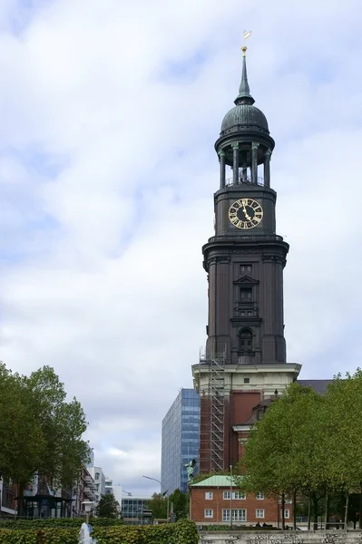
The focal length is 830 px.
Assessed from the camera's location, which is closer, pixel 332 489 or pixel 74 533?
pixel 74 533

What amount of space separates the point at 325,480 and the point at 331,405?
638 cm

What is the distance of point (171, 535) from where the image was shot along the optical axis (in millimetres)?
42406

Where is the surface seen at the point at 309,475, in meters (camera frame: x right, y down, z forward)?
(10.62, 16.79, 68.62)

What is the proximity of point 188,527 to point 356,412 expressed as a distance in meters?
21.2

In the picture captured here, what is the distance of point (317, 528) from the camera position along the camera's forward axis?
236 feet

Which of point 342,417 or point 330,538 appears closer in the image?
point 330,538

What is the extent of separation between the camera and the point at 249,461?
79.2 m

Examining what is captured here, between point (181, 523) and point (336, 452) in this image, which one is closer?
point (181, 523)

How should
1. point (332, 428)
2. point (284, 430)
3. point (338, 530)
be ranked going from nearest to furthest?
1. point (338, 530)
2. point (332, 428)
3. point (284, 430)

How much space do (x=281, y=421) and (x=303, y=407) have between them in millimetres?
2821

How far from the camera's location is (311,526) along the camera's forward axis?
7262 centimetres

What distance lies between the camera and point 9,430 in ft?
253

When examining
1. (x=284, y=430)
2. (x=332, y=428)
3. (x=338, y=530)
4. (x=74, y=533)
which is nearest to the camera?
(x=74, y=533)

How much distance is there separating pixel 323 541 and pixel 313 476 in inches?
826

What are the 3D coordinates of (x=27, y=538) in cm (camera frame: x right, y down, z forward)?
(-778, 1351, 4222)

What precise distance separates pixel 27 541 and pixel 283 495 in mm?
38098

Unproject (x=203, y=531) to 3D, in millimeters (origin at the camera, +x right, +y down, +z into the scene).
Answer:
(1445, 16562, 53031)

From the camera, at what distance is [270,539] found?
4831 centimetres

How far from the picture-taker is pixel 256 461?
77562 millimetres

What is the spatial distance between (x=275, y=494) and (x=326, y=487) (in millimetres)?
10281

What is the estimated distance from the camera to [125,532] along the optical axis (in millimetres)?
42344

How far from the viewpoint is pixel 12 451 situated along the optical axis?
7769 cm
